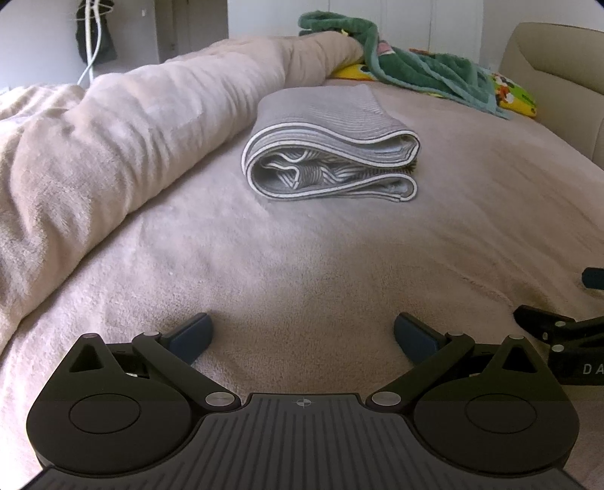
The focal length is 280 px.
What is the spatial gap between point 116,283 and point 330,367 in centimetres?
14.0

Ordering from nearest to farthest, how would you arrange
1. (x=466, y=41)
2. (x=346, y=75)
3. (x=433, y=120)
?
(x=433, y=120)
(x=346, y=75)
(x=466, y=41)

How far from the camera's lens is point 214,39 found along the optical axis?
269.6 centimetres

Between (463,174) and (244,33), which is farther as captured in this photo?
(244,33)

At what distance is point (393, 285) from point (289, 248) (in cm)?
7.1

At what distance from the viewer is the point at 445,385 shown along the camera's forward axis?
0.062 metres

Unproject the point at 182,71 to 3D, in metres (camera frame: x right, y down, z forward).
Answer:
(-0.152, -0.213, 0.257)

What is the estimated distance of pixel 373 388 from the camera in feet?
0.372

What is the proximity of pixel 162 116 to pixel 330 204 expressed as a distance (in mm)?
177

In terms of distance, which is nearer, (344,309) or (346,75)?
(344,309)

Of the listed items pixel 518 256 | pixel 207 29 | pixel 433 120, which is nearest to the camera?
pixel 518 256

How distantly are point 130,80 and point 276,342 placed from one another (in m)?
0.291

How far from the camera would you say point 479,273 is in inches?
6.77

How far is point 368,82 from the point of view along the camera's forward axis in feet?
2.855

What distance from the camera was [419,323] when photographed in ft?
0.386

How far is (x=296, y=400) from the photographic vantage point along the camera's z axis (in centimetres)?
6.3

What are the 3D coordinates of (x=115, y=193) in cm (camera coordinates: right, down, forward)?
(-14.4, -4.2, 16.7)

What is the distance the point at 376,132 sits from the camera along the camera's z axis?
0.710 feet

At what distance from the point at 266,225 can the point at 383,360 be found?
0.126m

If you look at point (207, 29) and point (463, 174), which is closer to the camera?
point (463, 174)

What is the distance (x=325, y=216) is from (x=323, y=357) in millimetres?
118

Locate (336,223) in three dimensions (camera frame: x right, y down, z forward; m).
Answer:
(0.021, -0.019, 0.209)

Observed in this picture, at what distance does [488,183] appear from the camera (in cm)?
28.9
